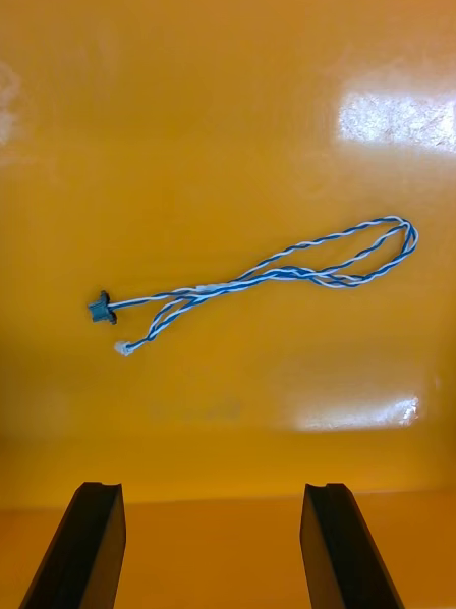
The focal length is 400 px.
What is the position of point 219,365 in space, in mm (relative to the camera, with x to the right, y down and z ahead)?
(-5, 31, 205)

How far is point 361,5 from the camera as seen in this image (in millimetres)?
156

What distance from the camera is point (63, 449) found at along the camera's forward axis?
0.696ft

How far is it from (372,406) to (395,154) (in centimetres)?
13.3

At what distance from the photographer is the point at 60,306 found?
0.184m

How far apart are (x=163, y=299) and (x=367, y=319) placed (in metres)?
0.104

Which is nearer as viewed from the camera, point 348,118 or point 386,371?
point 348,118

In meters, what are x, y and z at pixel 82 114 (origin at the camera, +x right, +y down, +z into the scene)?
(-0.058, -0.076, 0.157)

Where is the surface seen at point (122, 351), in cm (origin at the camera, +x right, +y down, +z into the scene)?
(-5.2, 2.3, 19.5)

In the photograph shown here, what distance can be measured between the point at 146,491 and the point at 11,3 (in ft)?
0.773

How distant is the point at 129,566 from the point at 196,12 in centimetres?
25.1

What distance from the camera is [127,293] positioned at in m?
0.186

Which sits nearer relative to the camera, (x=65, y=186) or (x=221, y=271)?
(x=65, y=186)

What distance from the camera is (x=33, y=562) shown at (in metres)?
0.198

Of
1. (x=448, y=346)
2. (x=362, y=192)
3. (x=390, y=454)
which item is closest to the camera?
(x=362, y=192)

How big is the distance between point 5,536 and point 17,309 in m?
0.126

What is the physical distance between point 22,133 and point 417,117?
166 millimetres

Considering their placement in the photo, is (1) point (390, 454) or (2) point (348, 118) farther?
(1) point (390, 454)

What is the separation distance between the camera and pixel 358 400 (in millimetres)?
224

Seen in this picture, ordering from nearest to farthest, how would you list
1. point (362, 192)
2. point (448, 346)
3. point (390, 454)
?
point (362, 192)
point (448, 346)
point (390, 454)

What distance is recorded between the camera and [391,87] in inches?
6.64

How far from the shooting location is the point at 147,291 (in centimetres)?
18.7

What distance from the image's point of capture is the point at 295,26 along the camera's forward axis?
0.512ft
